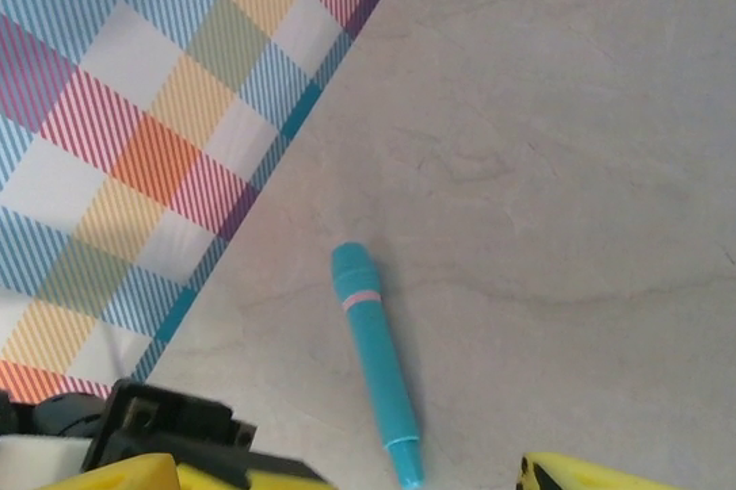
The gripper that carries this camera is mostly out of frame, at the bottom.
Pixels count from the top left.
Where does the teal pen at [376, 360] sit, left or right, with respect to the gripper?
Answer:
Right
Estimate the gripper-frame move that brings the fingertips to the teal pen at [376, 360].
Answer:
Right: 0.030 metres, then down: 0.196 metres, then forward: 0.320 metres
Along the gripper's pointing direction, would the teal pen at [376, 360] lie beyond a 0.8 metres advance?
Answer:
Nope
